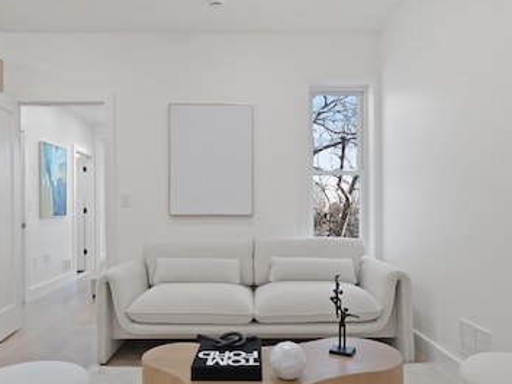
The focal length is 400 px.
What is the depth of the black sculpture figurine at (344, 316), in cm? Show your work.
Edge pixels: (339, 276), (338, 355)
Physical span ≈ 35.9 cm
Span in the image = √((339 − 338)² + (355 − 276)²) = 79 px
Distance = focal length × physical span / span in the image = 400 × 35.9 / 79 = 181.8 cm
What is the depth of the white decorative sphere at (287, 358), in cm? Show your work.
Edge pixels: (288, 341), (288, 381)
Physical span ≈ 15.2 cm
Span in the image = 381 − 341 = 40 px
Distance = focal length × physical span / span in the image = 400 × 15.2 / 40 = 152.0 cm
